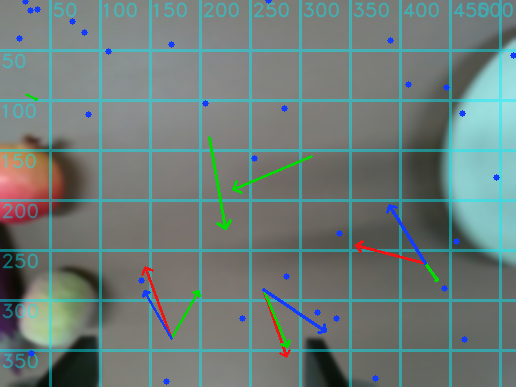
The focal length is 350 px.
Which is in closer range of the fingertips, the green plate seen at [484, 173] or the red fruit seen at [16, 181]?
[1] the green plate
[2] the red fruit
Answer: 2
